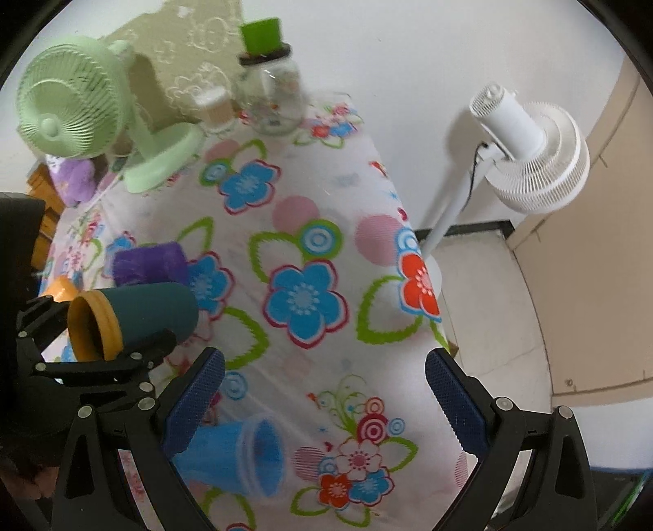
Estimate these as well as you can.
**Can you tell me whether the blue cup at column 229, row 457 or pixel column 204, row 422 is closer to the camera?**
the blue cup at column 229, row 457

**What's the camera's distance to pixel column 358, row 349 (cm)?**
approximately 21.9 cm

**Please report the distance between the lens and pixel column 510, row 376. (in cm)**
approximately 84.6 cm

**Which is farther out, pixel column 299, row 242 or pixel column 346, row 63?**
pixel column 346, row 63

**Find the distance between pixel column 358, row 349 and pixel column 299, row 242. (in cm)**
approximately 12.5 cm

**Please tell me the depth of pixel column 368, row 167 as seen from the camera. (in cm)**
approximately 30.3 cm

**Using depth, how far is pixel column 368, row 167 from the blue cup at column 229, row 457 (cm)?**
approximately 34.0 cm

